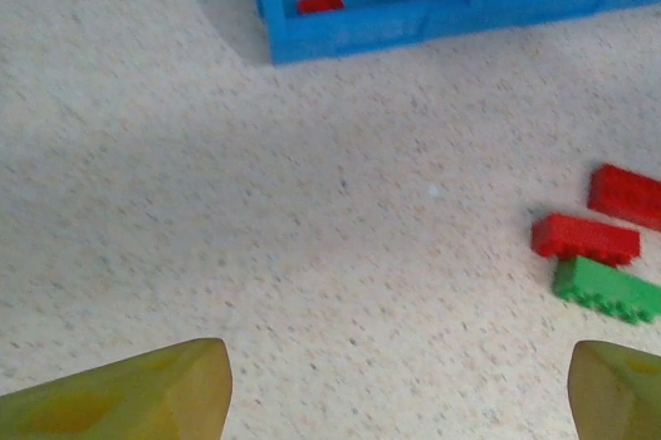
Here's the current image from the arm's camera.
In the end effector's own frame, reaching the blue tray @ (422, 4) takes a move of 0.6 inches to the right, 1.3 inches up and 11.4 inches forward.
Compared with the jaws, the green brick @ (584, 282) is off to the right.
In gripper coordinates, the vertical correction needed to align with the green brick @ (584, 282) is 4.8 inches down.
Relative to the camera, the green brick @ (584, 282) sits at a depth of 12.1 inches.
